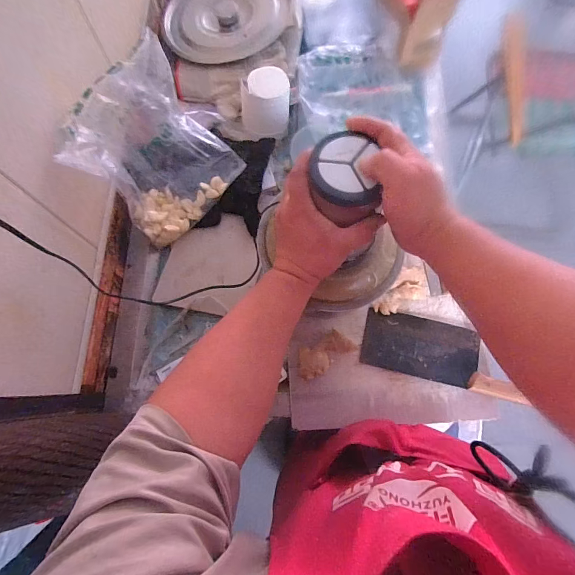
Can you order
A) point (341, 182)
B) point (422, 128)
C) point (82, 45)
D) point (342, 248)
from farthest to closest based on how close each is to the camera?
point (422, 128)
point (82, 45)
point (342, 248)
point (341, 182)

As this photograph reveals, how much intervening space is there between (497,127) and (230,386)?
1.879 m

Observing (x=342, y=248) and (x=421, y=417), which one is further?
(x=421, y=417)

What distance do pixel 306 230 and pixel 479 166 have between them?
184.6 centimetres

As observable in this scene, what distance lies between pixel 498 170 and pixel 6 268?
6.638ft

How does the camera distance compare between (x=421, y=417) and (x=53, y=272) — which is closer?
(x=53, y=272)

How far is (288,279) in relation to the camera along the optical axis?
0.366 meters

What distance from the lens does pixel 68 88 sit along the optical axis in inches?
17.95

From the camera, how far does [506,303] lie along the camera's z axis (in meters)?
0.274

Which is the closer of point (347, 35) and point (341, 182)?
point (341, 182)

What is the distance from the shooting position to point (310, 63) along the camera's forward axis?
708mm

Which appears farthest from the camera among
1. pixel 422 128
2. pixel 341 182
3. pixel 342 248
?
pixel 422 128

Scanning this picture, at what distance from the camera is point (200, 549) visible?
0.229 m

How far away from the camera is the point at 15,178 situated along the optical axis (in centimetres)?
37.0

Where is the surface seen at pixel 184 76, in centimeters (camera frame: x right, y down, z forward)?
(-22.7, -46.3, 74.9)

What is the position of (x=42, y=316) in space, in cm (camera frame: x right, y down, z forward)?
(-30.6, 3.7, 42.5)

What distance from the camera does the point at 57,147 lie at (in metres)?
0.424

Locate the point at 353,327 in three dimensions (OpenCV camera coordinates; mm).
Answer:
(113, 68, 588)

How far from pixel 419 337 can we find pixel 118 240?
1.775 ft

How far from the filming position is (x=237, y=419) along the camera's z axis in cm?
30.9

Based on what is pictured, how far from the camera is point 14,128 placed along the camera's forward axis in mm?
367

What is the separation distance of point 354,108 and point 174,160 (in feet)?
1.269

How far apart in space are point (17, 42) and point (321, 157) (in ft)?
1.215
